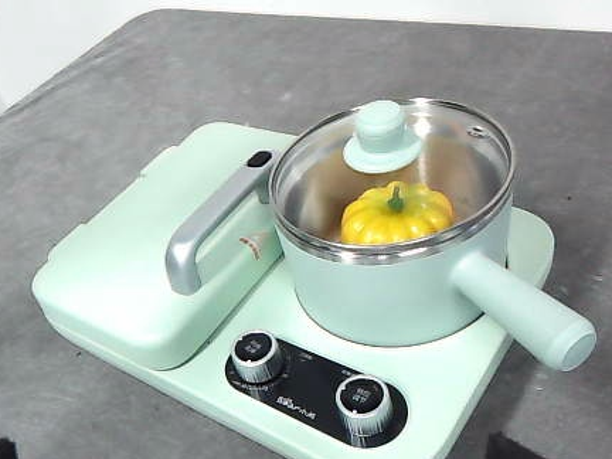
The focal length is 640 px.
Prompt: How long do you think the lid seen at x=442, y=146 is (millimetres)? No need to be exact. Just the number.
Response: 153

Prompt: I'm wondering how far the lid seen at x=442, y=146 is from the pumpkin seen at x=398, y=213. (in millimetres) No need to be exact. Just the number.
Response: 53

